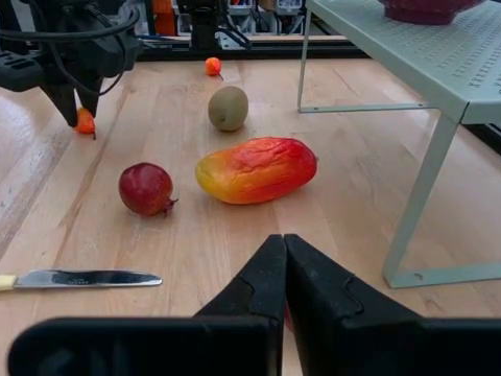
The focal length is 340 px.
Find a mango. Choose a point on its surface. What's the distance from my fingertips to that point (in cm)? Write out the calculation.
Where the fingertips would meet: pixel (282, 246), depth ≈ 10.9 cm
Mango: pixel (248, 173), depth ≈ 31.4 cm
Ahead = object depth − fingertip depth = 31.4 − 10.9 = 20.5 cm
Right of the fingertips ≈ -1.1 cm
Down from the fingertips ≈ -3.2 cm
Straight-line distance = √(ahead² + right² + down²) = √(20.5² + (-1.1)² + (-3.2)²) = 20.8 cm
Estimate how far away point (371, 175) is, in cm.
38.3
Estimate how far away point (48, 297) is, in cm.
25.2
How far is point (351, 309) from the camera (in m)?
0.059
